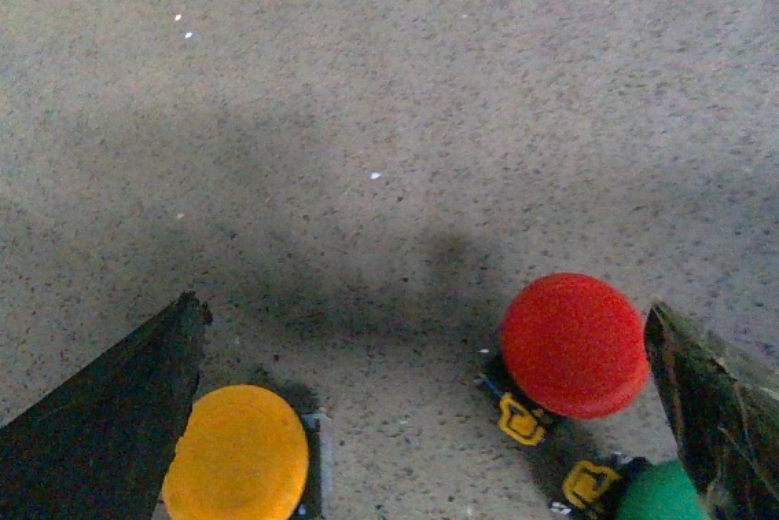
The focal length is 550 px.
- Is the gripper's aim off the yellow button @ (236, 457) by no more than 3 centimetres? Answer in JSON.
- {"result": false}
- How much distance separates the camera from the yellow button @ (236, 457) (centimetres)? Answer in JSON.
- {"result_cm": 13.6}
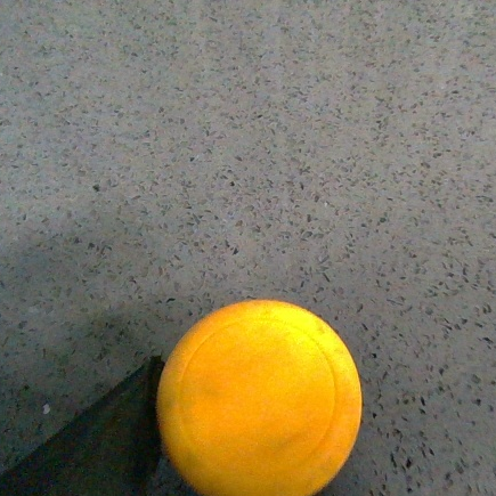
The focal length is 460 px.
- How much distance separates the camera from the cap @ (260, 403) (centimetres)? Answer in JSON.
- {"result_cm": 8.2}
